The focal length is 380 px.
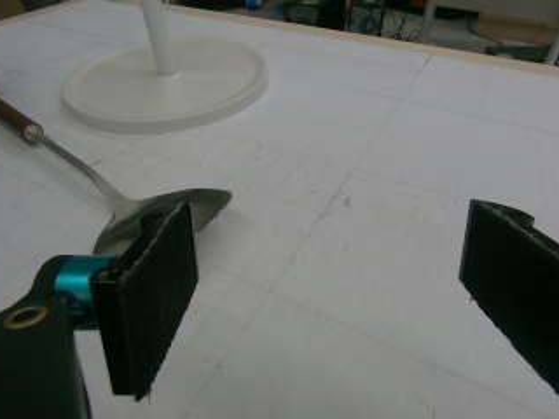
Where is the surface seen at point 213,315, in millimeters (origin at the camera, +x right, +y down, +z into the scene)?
(-34, 55, 199)

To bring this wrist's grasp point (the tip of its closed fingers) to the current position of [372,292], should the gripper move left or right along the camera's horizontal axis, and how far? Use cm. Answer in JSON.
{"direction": "right", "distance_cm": 3.9}

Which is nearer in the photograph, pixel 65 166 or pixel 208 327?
pixel 208 327

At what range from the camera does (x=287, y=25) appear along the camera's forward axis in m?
0.542

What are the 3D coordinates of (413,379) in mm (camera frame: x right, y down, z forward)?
(61, 78, 171)

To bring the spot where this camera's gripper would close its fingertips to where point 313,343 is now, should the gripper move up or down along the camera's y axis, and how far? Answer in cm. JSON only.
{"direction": "down", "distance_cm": 5.9}

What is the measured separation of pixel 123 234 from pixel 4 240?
3.09 inches

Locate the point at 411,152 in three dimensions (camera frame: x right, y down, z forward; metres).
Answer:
(0.106, -0.046, 0.302)

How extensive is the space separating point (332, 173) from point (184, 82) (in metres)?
0.195

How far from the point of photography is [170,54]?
387 mm

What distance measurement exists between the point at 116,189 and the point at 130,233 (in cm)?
5.6

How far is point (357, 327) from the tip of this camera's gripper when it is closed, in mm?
99

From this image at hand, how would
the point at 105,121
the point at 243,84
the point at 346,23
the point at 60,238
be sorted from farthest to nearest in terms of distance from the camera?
the point at 346,23, the point at 243,84, the point at 105,121, the point at 60,238

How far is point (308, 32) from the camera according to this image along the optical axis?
520 millimetres

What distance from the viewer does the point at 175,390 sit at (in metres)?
0.172

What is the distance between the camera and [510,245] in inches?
3.19

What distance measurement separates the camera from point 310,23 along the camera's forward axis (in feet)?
5.638

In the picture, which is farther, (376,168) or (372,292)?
(376,168)

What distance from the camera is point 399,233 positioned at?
23.8cm

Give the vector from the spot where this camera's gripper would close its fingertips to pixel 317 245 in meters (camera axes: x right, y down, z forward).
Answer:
(0.011, 0.016, 0.121)

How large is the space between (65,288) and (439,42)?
8.604ft

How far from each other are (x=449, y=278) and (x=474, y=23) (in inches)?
108.67

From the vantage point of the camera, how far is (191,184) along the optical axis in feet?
0.920

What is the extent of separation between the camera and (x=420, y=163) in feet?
0.956

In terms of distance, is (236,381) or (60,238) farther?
(60,238)

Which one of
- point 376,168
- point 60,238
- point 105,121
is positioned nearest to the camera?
point 60,238
